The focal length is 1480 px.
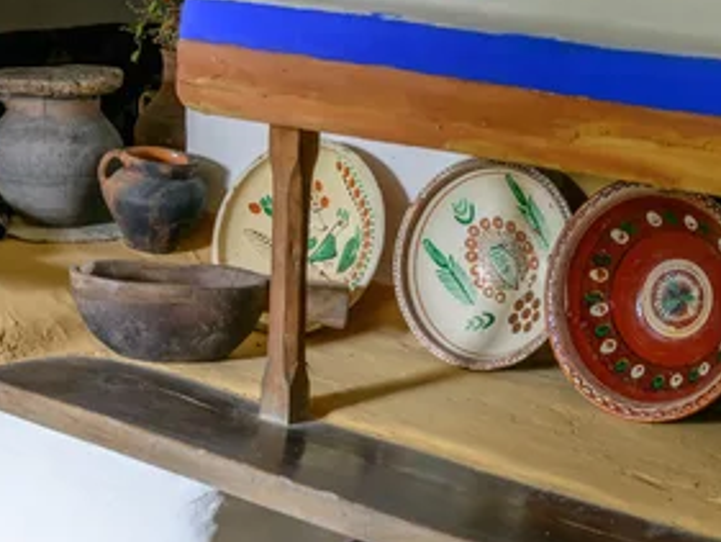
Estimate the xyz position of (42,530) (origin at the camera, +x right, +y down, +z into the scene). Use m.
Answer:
(-0.40, 0.32, 1.86)

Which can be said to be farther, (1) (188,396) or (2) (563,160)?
(1) (188,396)

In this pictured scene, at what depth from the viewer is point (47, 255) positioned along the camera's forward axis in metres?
2.16

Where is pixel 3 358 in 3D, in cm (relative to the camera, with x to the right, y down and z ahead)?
(-44, 11, 183)

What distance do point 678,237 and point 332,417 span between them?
0.43 meters

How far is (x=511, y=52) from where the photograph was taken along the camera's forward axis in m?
1.35

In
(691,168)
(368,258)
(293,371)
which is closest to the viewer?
(691,168)

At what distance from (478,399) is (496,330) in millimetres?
126

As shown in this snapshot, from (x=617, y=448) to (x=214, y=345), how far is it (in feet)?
1.64

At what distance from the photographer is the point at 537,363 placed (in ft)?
5.84

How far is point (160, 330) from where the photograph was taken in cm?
173

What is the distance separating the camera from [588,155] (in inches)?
52.1

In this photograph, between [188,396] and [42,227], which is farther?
[42,227]

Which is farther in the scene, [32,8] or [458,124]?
[32,8]

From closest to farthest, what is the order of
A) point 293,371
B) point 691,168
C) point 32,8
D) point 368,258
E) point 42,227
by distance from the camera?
point 691,168 < point 293,371 < point 368,258 < point 42,227 < point 32,8

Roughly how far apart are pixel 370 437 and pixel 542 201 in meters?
0.37

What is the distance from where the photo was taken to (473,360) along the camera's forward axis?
5.74 feet

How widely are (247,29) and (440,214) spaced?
0.39 m

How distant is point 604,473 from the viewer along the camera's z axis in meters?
1.47

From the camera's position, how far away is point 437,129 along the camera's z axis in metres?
1.41

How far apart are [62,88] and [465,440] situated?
951mm

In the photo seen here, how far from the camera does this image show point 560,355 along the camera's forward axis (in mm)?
1617

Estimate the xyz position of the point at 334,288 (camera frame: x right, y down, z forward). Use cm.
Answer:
(-3, 2, 184)
